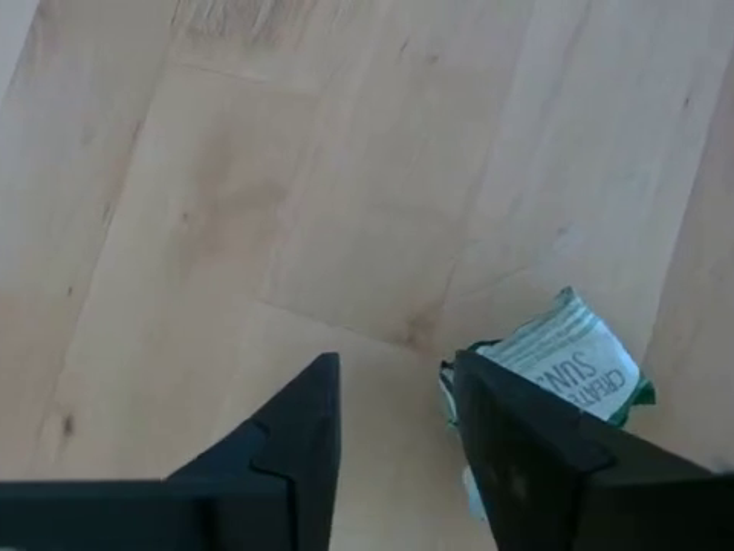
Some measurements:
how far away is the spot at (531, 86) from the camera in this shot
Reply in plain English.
12.2 centimeters.
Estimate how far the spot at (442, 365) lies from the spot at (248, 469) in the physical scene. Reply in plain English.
roughly 6.4 centimeters
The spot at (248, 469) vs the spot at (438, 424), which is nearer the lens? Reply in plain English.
the spot at (248, 469)
